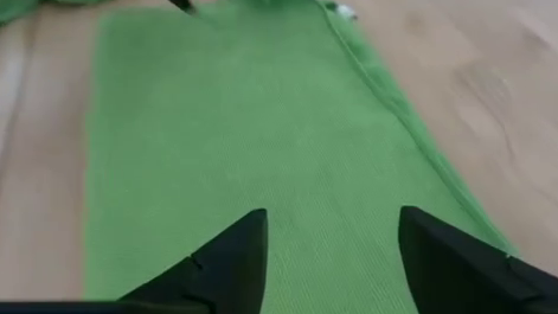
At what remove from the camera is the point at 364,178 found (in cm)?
21.2

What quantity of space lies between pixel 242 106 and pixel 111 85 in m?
0.104

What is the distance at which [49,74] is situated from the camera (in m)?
0.304

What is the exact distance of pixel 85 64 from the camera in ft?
1.005

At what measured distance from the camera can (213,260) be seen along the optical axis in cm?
7.3

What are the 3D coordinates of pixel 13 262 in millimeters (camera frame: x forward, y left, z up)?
(204, 138, -55)

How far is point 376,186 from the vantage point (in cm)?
20.7

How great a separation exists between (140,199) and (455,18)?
26.4 centimetres

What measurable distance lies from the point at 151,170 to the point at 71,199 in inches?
1.85

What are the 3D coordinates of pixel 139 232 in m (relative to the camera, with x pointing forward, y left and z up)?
(0.207, 0.074, -0.040)

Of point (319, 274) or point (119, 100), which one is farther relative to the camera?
point (119, 100)

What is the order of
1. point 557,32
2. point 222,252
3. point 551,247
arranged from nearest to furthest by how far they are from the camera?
1. point 222,252
2. point 551,247
3. point 557,32

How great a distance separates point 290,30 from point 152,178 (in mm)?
161

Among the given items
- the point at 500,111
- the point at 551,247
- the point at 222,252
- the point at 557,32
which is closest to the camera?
the point at 222,252

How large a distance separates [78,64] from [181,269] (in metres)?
0.292

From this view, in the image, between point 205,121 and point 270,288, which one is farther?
point 205,121

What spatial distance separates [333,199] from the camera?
8.08 inches

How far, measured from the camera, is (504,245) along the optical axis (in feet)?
0.584

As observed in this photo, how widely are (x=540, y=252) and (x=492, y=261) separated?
0.136 m

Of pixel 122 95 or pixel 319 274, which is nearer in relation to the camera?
pixel 319 274

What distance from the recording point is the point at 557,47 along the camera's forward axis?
10.20 inches

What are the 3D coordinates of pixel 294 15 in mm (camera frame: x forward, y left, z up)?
(317, -13, 117)

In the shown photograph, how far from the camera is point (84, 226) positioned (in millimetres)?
213
